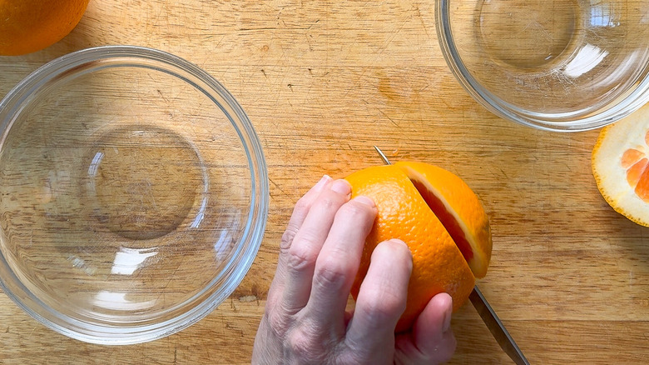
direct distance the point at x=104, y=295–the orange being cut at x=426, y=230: 0.20 metres
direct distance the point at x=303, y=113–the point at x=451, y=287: 0.14 metres
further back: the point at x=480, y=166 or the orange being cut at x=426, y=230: The point at x=480, y=166
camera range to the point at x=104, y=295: 0.46 metres
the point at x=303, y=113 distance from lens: 0.46 metres
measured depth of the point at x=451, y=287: 0.39 metres
